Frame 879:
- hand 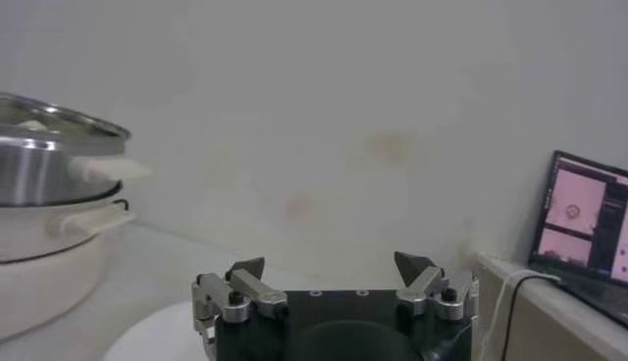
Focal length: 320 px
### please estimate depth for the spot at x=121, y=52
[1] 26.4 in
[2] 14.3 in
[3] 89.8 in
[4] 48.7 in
[1] 26.4 in

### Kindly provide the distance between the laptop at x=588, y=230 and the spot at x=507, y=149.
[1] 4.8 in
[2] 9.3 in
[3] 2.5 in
[2] 9.3 in

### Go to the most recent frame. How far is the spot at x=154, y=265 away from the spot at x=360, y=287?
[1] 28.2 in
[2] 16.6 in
[2] 16.6 in

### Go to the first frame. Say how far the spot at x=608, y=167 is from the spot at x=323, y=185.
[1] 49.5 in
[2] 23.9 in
[2] 23.9 in

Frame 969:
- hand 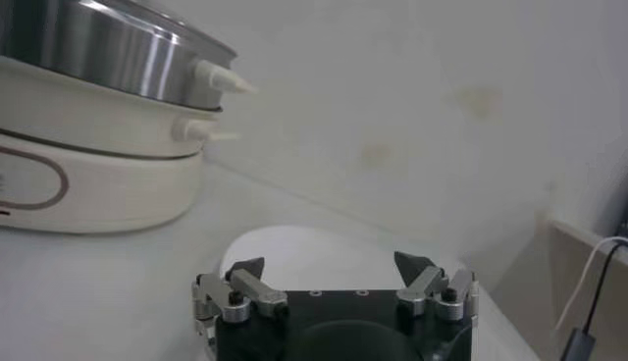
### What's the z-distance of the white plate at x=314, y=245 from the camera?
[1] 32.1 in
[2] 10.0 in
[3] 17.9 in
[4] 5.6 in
[3] 17.9 in

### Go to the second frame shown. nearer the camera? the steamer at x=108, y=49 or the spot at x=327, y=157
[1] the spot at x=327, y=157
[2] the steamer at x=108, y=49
[2] the steamer at x=108, y=49

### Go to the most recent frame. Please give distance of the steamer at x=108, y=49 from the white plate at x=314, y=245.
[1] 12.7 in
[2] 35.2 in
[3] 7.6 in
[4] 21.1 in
[1] 12.7 in

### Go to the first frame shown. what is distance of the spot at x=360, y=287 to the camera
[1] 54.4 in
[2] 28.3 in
[2] 28.3 in

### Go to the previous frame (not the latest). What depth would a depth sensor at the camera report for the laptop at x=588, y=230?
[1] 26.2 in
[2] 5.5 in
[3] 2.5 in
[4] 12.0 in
[1] 26.2 in

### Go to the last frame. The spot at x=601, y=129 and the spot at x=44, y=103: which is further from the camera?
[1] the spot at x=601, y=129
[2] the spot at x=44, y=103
[1] the spot at x=601, y=129

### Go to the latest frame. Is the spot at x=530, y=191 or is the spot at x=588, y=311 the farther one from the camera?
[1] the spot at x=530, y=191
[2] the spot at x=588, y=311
[1] the spot at x=530, y=191

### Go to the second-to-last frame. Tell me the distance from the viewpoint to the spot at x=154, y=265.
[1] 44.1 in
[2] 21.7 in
[2] 21.7 in

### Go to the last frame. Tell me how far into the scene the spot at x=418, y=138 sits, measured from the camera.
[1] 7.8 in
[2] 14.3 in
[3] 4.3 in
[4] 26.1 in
[4] 26.1 in

